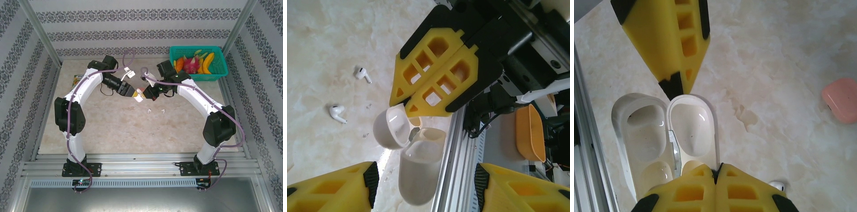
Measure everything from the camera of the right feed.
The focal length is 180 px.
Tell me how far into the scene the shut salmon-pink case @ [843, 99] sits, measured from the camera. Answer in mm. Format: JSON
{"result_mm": 235}
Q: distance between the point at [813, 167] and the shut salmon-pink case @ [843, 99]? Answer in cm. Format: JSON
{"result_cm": 9.9}
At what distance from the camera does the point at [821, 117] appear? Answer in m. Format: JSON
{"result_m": 0.256}
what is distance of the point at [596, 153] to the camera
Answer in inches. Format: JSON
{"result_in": 14.2}
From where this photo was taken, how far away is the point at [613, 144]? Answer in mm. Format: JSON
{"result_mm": 357}
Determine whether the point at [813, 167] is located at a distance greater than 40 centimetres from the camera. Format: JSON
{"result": false}
